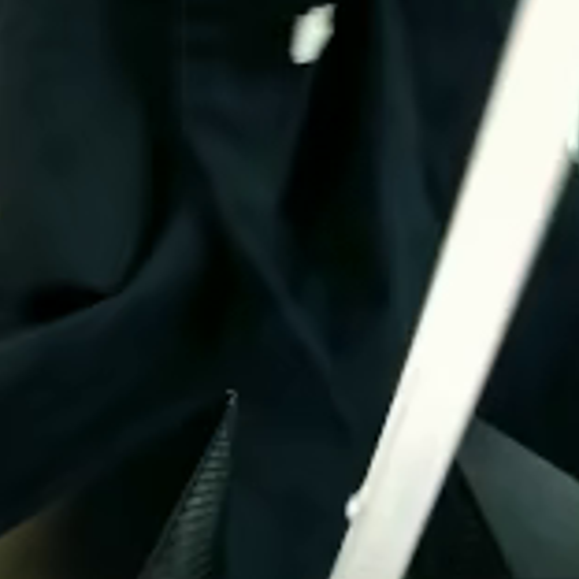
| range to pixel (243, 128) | 26.8cm |
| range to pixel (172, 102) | 25.9cm |
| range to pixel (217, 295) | 25.7cm |
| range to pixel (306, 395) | 25.8cm |
